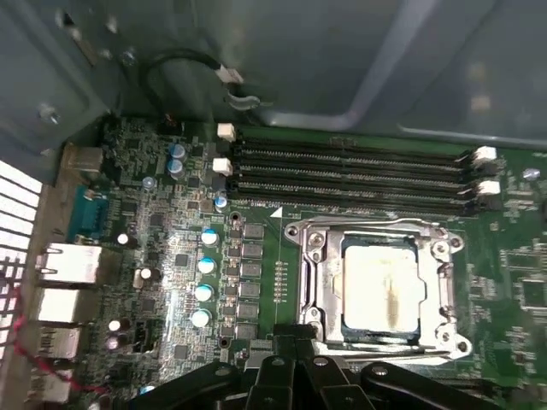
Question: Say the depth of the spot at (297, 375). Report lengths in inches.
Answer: 4.5 in.

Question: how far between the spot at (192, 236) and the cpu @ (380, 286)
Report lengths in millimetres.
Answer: 106 mm.

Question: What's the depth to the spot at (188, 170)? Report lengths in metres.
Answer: 0.198 m.

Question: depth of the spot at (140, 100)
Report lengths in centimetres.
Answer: 18.3 cm.

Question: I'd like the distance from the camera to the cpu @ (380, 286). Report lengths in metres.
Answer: 0.180 m.

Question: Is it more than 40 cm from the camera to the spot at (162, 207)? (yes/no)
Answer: No.

